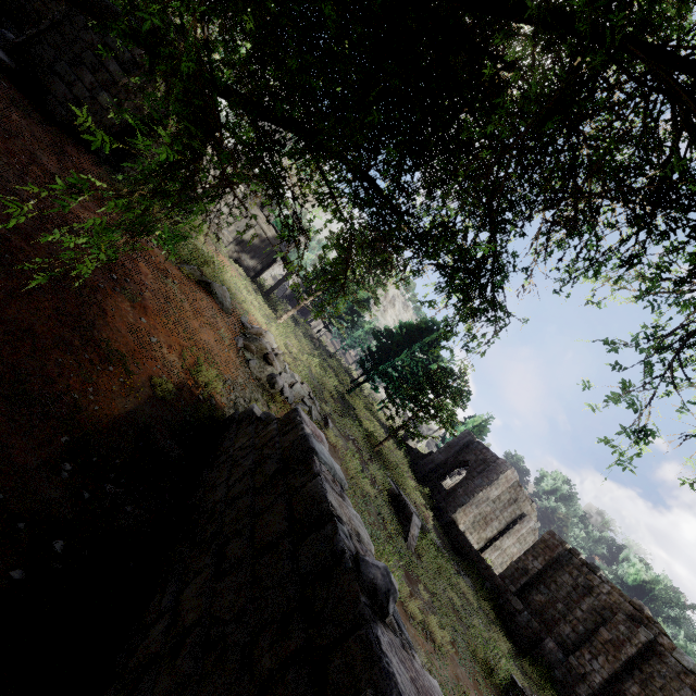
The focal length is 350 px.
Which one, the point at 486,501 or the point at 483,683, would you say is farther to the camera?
the point at 486,501

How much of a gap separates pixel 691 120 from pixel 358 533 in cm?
383

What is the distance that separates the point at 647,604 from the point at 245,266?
63.9 m

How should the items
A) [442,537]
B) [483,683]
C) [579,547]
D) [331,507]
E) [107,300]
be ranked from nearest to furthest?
[331,507], [107,300], [483,683], [442,537], [579,547]

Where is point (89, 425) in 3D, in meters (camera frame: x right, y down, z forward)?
(-3.66, 1.10, 4.93)

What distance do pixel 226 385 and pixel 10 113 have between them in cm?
844

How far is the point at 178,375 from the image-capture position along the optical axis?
7.64 meters

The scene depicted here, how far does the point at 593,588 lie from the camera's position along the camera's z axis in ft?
59.5

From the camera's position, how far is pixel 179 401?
23.6 ft

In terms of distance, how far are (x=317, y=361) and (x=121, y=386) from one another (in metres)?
18.7

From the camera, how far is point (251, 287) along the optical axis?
23797mm

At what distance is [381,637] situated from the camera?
2100 mm

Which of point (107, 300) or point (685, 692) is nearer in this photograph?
point (107, 300)

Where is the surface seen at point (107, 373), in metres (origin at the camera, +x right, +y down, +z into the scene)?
(-4.00, 0.42, 5.77)

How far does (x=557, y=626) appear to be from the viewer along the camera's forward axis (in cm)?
1770

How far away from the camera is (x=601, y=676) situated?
15.2m

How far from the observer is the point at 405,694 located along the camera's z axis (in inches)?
72.5

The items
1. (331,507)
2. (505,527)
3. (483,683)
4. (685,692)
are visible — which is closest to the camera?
(331,507)

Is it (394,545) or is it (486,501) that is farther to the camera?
(486,501)

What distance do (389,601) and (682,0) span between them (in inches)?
144

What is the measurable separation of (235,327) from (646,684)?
22.3 m

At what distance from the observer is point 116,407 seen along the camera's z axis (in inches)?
220

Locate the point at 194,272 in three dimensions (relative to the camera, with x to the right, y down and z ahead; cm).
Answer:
(-540, -265, 1220)
